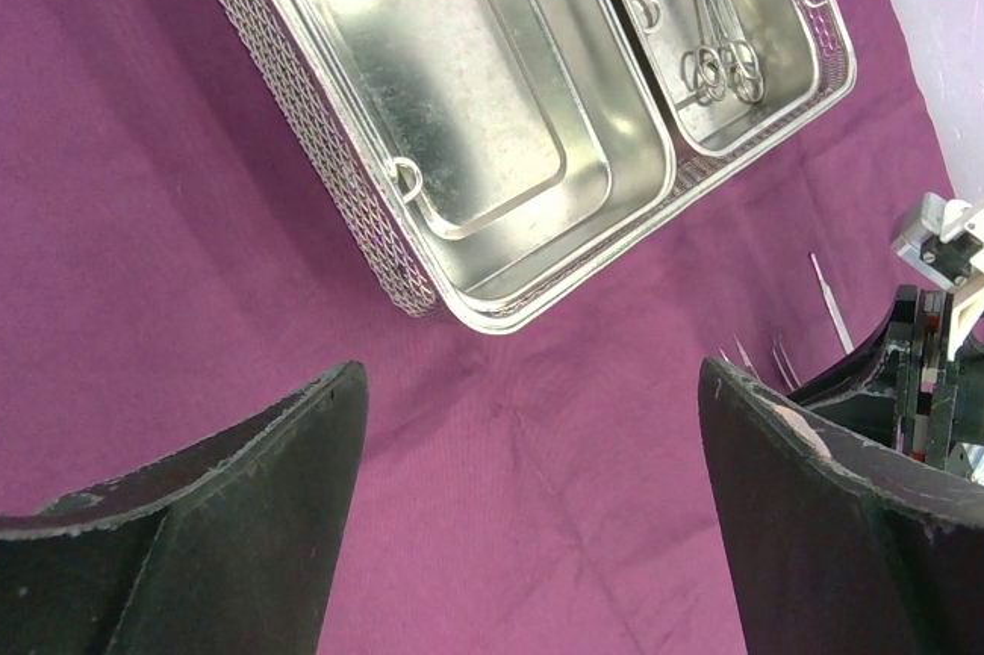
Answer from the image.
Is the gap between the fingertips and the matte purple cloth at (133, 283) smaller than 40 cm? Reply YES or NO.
YES
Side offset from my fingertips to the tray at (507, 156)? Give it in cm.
left: 1.3 cm
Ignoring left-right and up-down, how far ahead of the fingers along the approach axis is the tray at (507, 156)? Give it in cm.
19.0 cm
